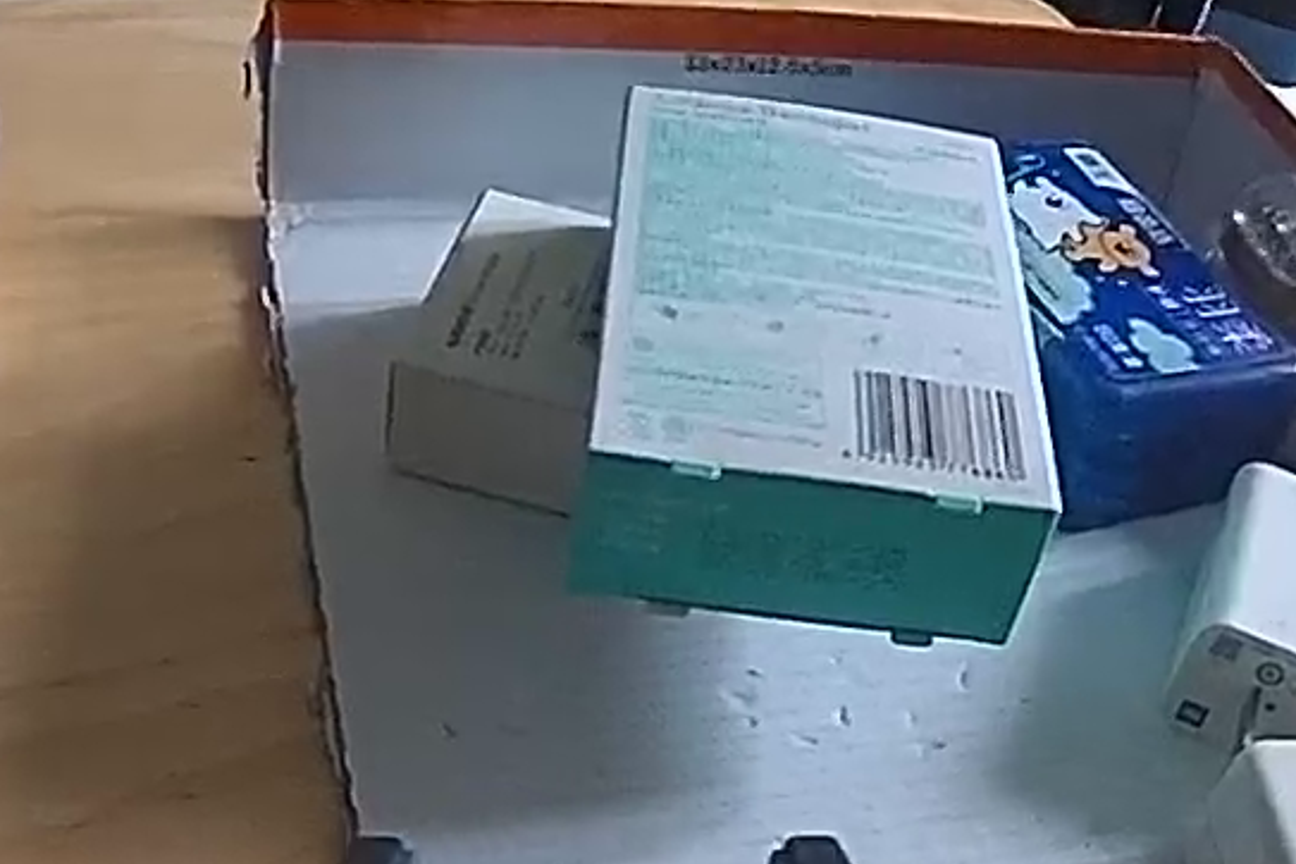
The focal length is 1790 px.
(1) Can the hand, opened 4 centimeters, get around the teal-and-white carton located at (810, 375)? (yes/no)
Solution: No
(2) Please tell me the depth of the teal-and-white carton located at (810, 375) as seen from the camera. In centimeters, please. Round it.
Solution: 26 centimeters
